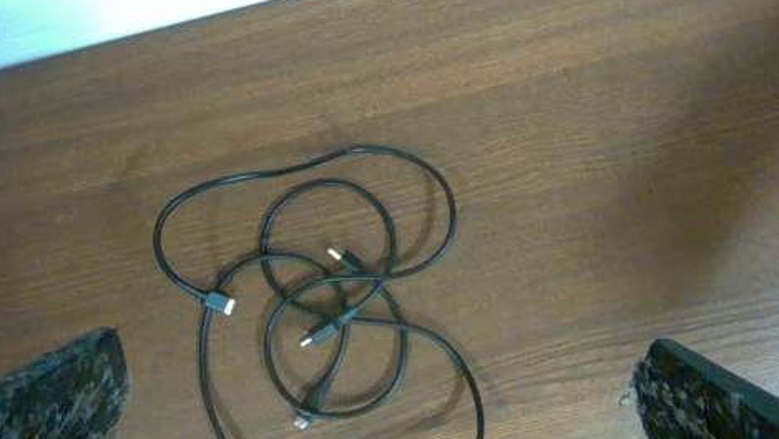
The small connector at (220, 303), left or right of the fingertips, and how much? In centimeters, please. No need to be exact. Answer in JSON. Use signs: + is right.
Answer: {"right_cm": -15}
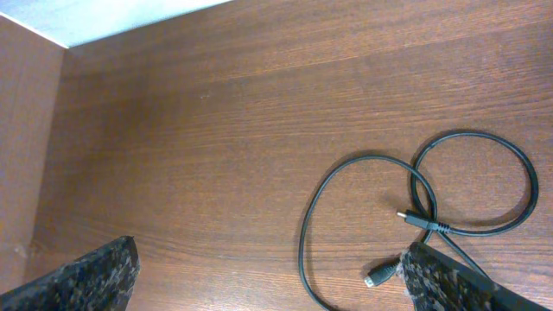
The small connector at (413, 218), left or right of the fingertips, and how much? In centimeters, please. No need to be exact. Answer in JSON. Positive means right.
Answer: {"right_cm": 15}
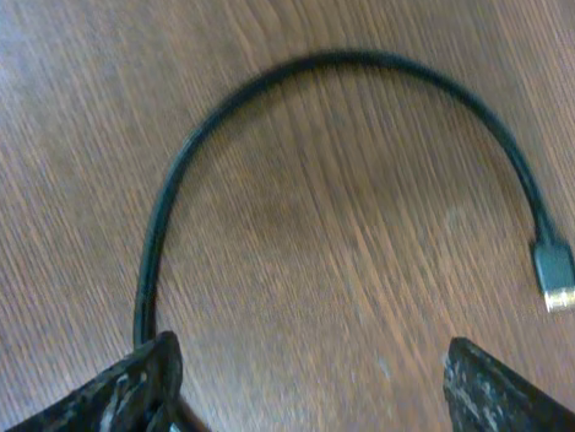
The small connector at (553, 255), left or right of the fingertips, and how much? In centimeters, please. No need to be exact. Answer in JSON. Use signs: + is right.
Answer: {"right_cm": 10}
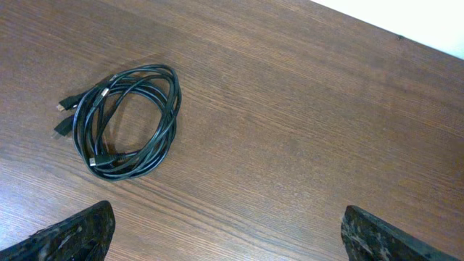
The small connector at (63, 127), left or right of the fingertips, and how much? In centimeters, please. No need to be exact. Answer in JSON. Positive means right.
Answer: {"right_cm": -24}
